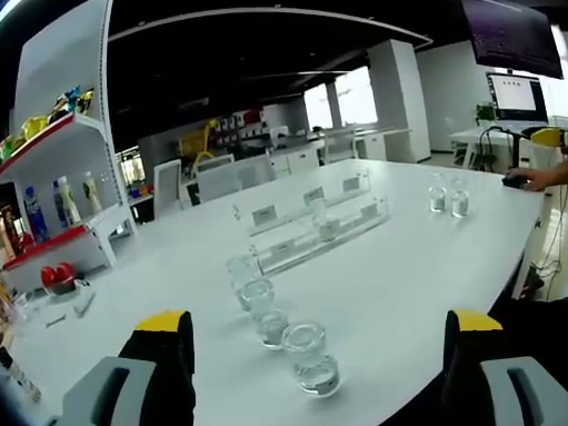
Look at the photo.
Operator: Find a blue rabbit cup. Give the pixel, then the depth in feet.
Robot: I can't find the blue rabbit cup in this picture.
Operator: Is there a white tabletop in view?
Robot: Yes
